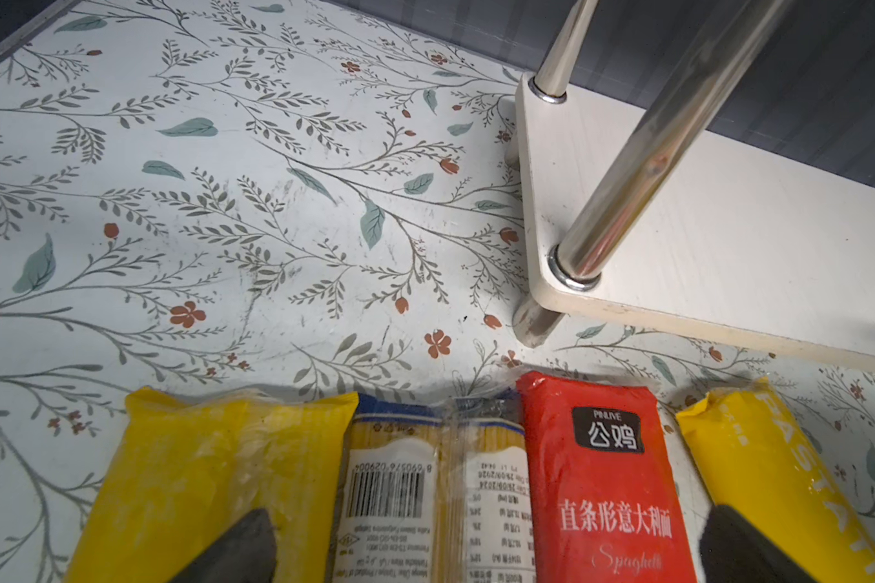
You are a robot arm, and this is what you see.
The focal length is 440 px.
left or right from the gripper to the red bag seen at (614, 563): right
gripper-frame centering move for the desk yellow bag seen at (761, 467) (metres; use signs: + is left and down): (-0.16, 0.11)
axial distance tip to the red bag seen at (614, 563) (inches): 2
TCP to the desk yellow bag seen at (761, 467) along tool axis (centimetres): 12
